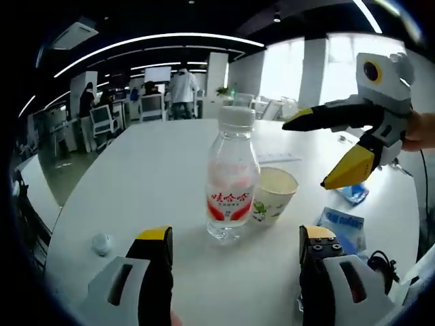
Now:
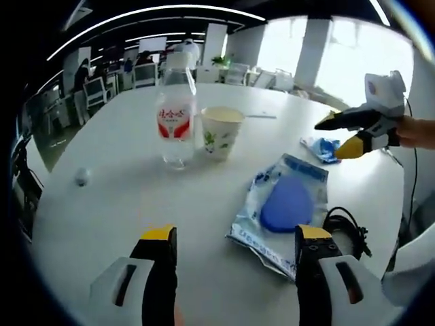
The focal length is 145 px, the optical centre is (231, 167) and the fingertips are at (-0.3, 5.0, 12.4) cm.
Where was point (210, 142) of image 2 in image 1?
[261, 211]
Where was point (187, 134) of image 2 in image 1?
[246, 215]
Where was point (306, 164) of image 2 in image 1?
[346, 215]
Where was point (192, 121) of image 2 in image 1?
[252, 200]
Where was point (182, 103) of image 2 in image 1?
[247, 186]
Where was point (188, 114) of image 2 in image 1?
[251, 196]
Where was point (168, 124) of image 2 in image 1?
[226, 208]
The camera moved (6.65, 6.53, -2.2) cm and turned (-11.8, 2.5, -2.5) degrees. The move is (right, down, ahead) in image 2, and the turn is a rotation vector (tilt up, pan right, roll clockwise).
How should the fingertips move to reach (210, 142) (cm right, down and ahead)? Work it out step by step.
Match in image 1: (261, 211)
Lens distortion: small
With the camera's turn undone = (261, 211) rotated by (11.8, -2.5, 2.5) degrees = (252, 181)
Parallax in x = 252 - 210 = 42 px
Pixels from centre = 252 - 231 = 21 px
Depth = (focal length * move right - pixels from centre * move ahead) / parallax = (145 * 6.65 - 21 * (-2.2)) / 42 = (964.25 - (-46.2)) / 42 = 1010.45 / 42 = 24.1 cm
Right of the camera = (x - centre x) * depth / focal length = (210 - 231) * 24.1 / 145 = -3.5 cm
Down from the camera = (y - centre y) * depth / focal length = (142 - 167) * 24.1 / 145 = -4.2 cm
From the fingertips = (right, down, depth) - fingertips = (-3.5, -4.2, 24.1) - (-0.3, 5.0, 12.4) = (-3.2, -9.2, 11.7) cm
Between the fingers? no
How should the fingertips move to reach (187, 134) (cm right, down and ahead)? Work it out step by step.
Match in image 1: (246, 215)
Lens distortion: small
With the camera's turn undone = (246, 215) rotated by (11.8, -2.5, 2.5) degrees = (238, 184)
Parallax in x = 238 - 187 = 51 px
Pixels from centre = 238 - 231 = 7 px
Depth = (focal length * move right - pixels from centre * move ahead) / parallax = (145 * 6.65 - 7 * (-2.2)) / 51 = (964.25 - (-15.4)) / 51 = 979.65 / 51 = 19.2 cm
Right of the camera ≈ -6.2 cm
Down from the camera ≈ -4.7 cm
From the fingertips = (right, down, depth) - fingertips = (-6.2, -4.7, 19.2) - (-0.3, 5.0, 12.4) = (-5.9, -9.7, 6.8) cm
Between the fingers? no
